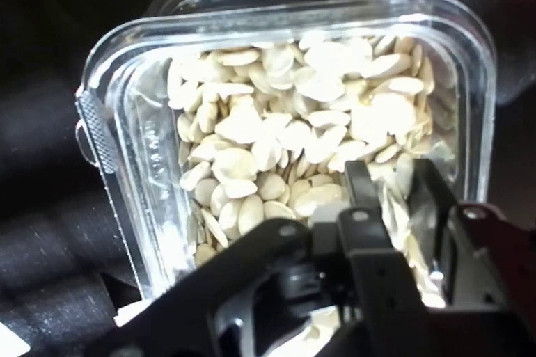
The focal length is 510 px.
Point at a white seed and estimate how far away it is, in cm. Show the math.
Location: (198, 172)
Edges: (182, 186), (209, 163)
Span in the image = √((209 - 182)² + (186 - 163)²) = 35 px
True span ≈ 1.6 cm
Distance from the camera = focal length · true span / span in the image = 510 · 1.6 / 35 = 23.3 cm
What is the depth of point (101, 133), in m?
0.182
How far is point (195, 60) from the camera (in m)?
0.206
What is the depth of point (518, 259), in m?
0.101
